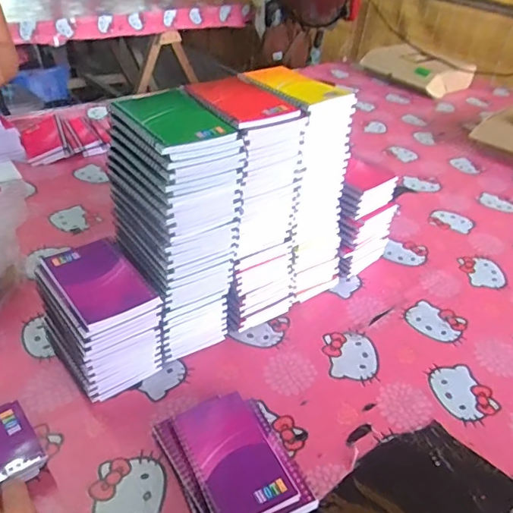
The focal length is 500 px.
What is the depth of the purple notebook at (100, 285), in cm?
55.1
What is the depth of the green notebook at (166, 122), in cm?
51.8
